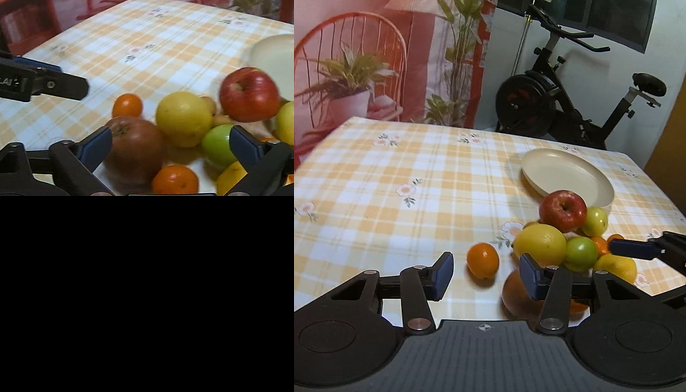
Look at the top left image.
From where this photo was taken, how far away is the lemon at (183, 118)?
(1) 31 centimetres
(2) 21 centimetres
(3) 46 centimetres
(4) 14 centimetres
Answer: (2) 21 centimetres
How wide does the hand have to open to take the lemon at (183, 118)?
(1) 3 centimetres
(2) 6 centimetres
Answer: (2) 6 centimetres
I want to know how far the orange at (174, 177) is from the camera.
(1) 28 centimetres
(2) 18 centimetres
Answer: (2) 18 centimetres
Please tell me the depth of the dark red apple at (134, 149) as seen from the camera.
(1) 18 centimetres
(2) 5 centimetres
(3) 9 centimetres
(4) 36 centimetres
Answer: (1) 18 centimetres
